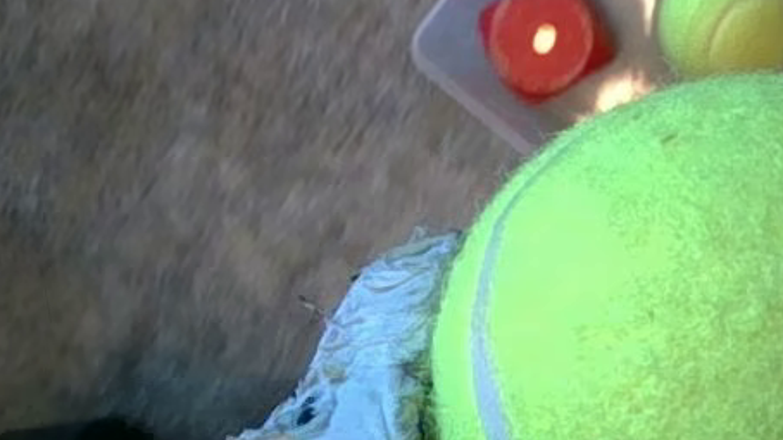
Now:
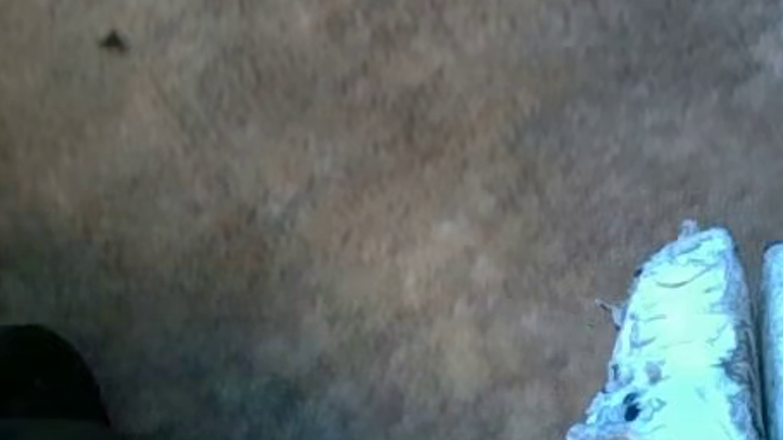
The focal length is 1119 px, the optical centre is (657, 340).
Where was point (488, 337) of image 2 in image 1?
[264, 236]
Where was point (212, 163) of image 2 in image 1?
out of view
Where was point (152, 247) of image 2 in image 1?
out of view
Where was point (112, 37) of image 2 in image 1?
out of view
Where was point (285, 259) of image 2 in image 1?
[60, 243]
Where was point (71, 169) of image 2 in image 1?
out of view
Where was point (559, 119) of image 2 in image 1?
[223, 3]
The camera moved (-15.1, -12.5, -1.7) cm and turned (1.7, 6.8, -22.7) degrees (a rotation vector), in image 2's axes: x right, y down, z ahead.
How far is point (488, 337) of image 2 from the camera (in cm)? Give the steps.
Match in image 1: (264, 236)
Lens distortion: small
Corrected for the turn = (264, 236) rotated by (-1.7, -6.8, 22.7) degrees = (182, 88)
Disparity in x = 182 - 488 = -306 px
Pixels from centre = 182 - 657 = -475 px
Depth = (focal length × move right - pixels from centre × move ahead) / disparity = (1119 × (-15.1) - (-475) × (-1.7)) / (-306) = (-16896.9 - 807.5) / (-306) = -17704.4 / (-306) = 57.9 cm
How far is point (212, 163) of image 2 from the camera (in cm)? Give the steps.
Match in image 1: out of view, so can't triangulate
Depth by eye ≈ 55.3 cm
